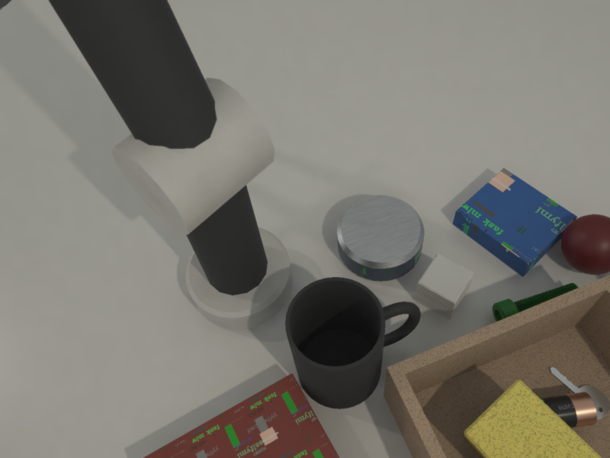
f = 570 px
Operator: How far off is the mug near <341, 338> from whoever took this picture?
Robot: The mug near <341, 338> appears at a camera distance of 52.8 centimeters.
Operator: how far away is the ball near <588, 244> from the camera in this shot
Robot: The range from the camera to the ball near <588, 244> is 50.9 centimeters.
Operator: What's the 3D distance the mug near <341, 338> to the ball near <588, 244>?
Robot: The vector from the mug near <341, 338> to the ball near <588, 244> has a length of 23.7 centimeters.
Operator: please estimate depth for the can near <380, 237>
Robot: The can near <380, 237> has a depth from the camera of 54.7 centimeters.
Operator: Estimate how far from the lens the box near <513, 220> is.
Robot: From the viewpoint of this photo, the box near <513, 220> is 55.6 centimeters away.
